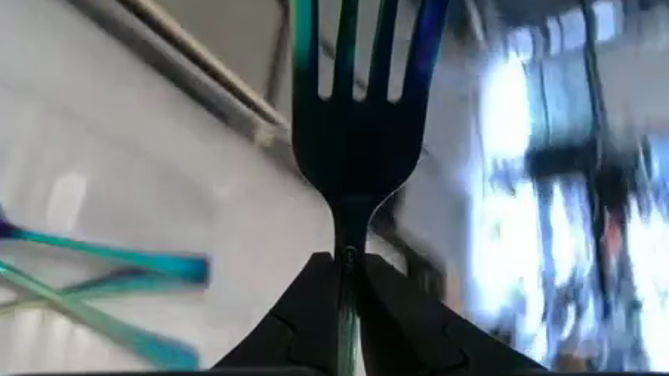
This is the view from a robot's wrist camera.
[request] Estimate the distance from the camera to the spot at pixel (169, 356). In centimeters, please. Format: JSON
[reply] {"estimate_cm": 34.1}
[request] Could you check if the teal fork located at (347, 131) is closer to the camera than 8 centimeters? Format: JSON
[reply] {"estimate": false}
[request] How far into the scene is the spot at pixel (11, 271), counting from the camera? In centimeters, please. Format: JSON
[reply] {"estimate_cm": 25.2}
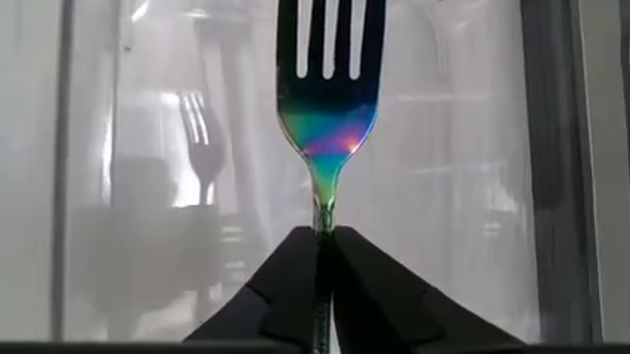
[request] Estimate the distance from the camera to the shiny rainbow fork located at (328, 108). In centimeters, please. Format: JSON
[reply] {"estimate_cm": 10.8}
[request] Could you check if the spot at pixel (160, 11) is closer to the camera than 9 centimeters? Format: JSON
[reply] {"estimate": false}
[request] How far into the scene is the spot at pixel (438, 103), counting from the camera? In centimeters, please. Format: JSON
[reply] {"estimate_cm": 23.8}
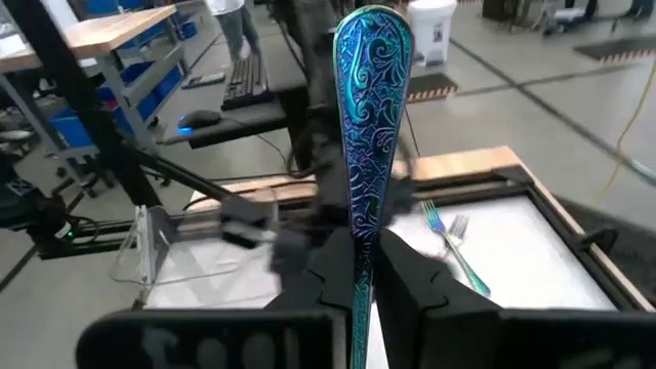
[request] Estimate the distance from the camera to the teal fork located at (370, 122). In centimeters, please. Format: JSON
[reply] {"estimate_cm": 8.7}
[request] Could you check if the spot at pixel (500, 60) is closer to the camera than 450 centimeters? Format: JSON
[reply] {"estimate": true}
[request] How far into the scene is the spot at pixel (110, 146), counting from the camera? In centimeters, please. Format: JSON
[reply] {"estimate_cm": 53.5}
